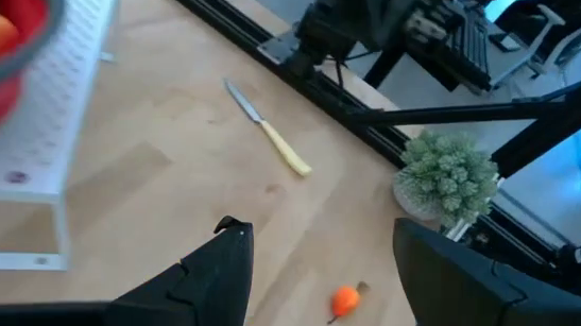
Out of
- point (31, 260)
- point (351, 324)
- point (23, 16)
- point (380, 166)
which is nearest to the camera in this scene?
point (23, 16)

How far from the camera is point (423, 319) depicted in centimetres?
8.6

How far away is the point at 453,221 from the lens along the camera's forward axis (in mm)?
481

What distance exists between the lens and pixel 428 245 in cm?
8.3

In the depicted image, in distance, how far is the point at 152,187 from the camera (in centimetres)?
40.0

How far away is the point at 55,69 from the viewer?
27.6 cm

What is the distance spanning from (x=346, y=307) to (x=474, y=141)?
296 millimetres

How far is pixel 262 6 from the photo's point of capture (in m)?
0.757

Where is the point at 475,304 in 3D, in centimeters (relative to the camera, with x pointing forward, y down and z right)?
(6.5, 2.7, 3.6)

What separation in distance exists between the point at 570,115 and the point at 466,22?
0.645 m

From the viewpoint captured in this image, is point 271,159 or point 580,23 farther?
point 580,23

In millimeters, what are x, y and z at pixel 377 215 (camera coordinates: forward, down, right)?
(525, 80, 133)

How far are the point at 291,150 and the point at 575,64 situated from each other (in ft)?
14.025

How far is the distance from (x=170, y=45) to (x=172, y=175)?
0.258m

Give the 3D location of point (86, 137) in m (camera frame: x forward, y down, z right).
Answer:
(0.404, -0.030, -0.241)

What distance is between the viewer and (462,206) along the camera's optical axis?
18.20 inches

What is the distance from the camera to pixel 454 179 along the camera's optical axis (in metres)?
0.456

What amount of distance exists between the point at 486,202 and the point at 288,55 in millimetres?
411

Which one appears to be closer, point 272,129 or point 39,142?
point 39,142

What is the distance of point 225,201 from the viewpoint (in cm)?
43.0

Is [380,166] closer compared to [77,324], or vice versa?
[77,324]

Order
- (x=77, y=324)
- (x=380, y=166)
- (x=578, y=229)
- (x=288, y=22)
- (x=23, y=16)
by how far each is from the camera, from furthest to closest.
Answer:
(x=578, y=229) > (x=288, y=22) > (x=380, y=166) > (x=23, y=16) > (x=77, y=324)

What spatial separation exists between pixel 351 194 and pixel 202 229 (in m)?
0.237
